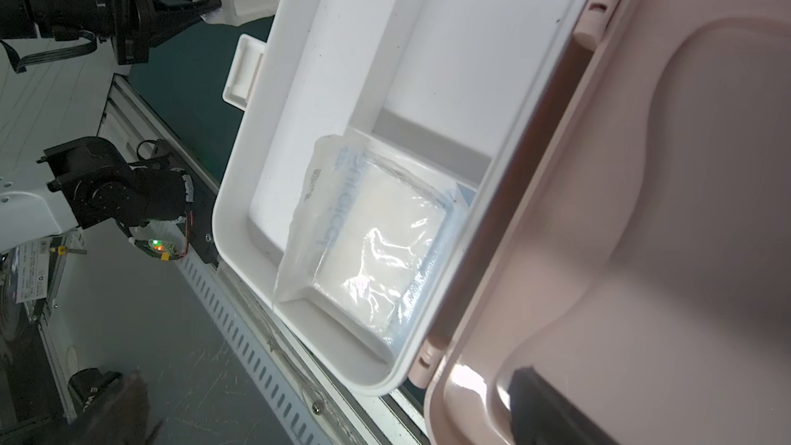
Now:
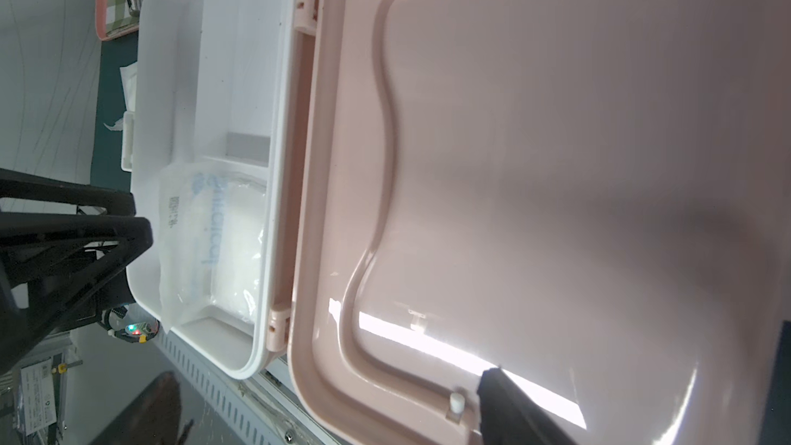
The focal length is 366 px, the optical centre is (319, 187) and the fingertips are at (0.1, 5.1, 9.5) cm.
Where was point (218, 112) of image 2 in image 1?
[379, 81]
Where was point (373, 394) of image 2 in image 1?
out of view
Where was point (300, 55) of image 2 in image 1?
[560, 66]
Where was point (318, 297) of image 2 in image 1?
[475, 340]
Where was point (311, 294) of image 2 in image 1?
[470, 336]
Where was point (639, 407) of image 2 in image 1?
out of view
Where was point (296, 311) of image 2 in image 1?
[452, 351]
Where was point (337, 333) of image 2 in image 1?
[487, 385]
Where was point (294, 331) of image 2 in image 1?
[442, 371]
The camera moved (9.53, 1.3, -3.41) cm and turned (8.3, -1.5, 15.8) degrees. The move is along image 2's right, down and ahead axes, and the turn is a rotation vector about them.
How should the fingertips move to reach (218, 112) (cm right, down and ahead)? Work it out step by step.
Match in image 1: (379, 81)
Lens distortion: small
Corrected for the turn = (379, 81) rotated by (-8.3, 1.5, -15.8) degrees = (363, 123)
Disparity in x = 363 - 218 = 145 px
Pixels from centre = 363 - 319 = 44 px
Depth = (focal length * move right - pixels from centre * move ahead) / disparity = (366 * 9.53 - 44 * (-3.41)) / 145 = (3487.98 - (-150.04)) / 145 = 3638.02 / 145 = 25.1 cm
Right of the camera ~ -6.9 cm
Down from the camera ~ -4.8 cm
From the fingertips = (right, down, depth) - fingertips = (-6.9, -4.8, 25.1) - (0.1, 5.1, 9.5) = (-7.0, -9.9, 15.6) cm
Would closing now pinch that exact spot? no
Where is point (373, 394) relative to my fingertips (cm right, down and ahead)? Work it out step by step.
Match in image 1: out of view, so can't triangulate
Depth ~ 17.7 cm
Right of the camera ~ 2.6 cm
Down from the camera ~ 9.3 cm
From the fingertips = (right, down, depth) - fingertips = (2.6, 9.3, 17.7) - (0.1, 5.1, 9.5) = (2.5, 4.2, 8.2) cm
Would closing now pinch that exact spot? no
